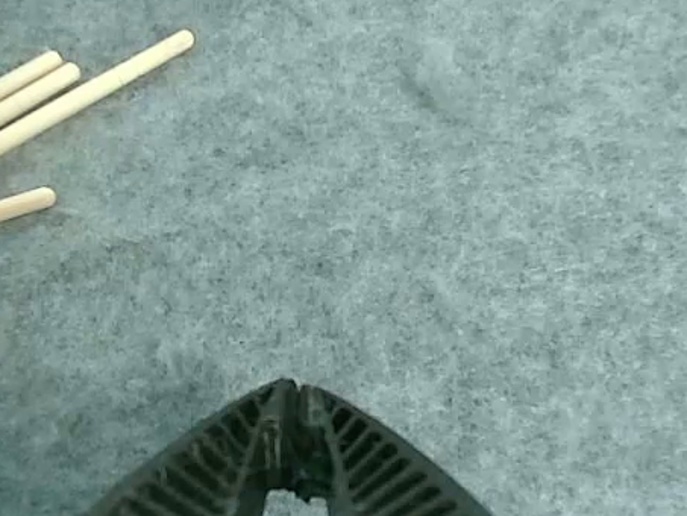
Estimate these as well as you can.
How far away from the viewer does the spot at <181, 352> sit in cm? A rough figure will do. Answer: 17 cm
Tell me the distance from the camera to the spot at <205, 207>. I need it in cm. A rough figure will do. Answer: 18 cm
distance camera the spot at <660, 495>
I need it in cm. A rough figure will do. Answer: 15 cm
I'm wondering how far the spot at <660, 495> is from the spot at <475, 22>. I need it in cm. A rough figure will do. Answer: 14 cm
For the spot at <545, 431> and the spot at <487, 191>, which is farther from the camera? Answer: the spot at <487, 191>
Camera distance of the spot at <533, 283> in cm? A rough figure will do. Answer: 17 cm
How far is the spot at <475, 22> from me, looking through this camera in cm? A rough figure will do. Answer: 21 cm
